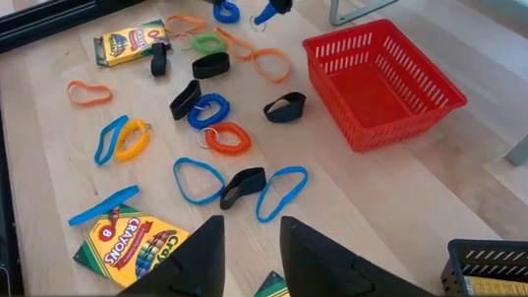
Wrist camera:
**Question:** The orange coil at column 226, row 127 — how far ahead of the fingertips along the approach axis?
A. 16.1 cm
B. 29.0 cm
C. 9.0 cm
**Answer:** B. 29.0 cm

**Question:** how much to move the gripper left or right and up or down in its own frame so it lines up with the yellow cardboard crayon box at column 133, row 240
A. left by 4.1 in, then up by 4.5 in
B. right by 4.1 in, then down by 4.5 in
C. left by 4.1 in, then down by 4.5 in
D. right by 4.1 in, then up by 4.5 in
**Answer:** C. left by 4.1 in, then down by 4.5 in

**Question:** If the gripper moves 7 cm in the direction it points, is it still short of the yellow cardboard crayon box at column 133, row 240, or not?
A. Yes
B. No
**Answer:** A. Yes

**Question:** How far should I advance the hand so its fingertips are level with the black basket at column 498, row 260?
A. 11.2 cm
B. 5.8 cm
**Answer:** A. 11.2 cm

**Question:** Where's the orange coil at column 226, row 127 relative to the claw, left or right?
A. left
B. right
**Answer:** A. left

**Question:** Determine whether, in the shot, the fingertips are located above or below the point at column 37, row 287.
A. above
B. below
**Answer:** A. above

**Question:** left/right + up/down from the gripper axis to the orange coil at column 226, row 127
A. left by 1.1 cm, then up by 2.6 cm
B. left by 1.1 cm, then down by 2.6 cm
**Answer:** B. left by 1.1 cm, then down by 2.6 cm

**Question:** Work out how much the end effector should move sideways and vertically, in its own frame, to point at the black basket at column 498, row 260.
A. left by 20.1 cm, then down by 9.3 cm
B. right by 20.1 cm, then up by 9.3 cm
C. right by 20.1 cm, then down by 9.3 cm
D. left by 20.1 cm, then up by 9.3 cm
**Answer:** C. right by 20.1 cm, then down by 9.3 cm

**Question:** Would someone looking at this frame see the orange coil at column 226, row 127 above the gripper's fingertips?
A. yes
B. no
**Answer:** A. yes

